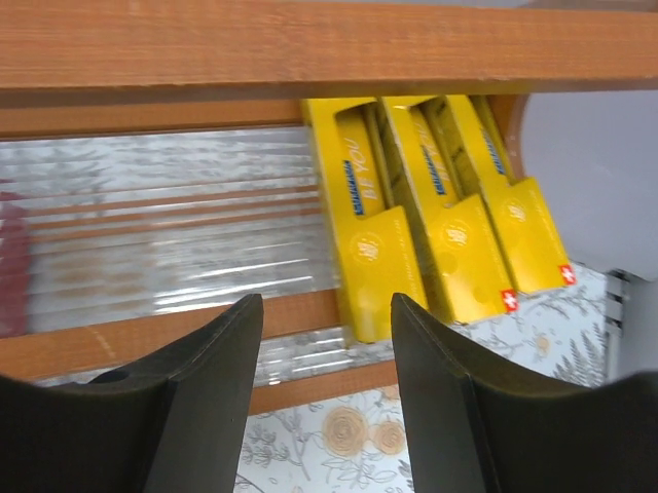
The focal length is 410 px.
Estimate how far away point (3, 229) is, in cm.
31.6
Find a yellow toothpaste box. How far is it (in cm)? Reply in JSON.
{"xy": [526, 231], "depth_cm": 20.5}
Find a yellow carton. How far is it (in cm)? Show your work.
Position in the image: (373, 243)
Opposite edges: (330, 222), (402, 208)
Size in pixels = √((402 − 330)² + (222 − 208)²) = 73 px
Actual size ≈ 3.6 cm
Depth = focal length × actual size ÷ size in pixels = 410 × 3.6 ÷ 73 = 20.2 cm
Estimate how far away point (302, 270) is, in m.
0.377
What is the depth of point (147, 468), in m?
0.062
